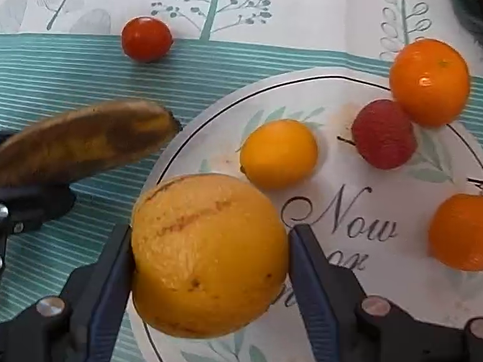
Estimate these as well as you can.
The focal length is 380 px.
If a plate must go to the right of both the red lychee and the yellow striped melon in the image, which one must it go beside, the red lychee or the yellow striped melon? the red lychee
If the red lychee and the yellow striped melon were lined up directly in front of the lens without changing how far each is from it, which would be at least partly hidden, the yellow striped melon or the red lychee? the red lychee
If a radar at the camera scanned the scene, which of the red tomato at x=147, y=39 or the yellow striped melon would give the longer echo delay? the red tomato
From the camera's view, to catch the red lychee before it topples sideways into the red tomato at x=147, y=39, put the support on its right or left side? left
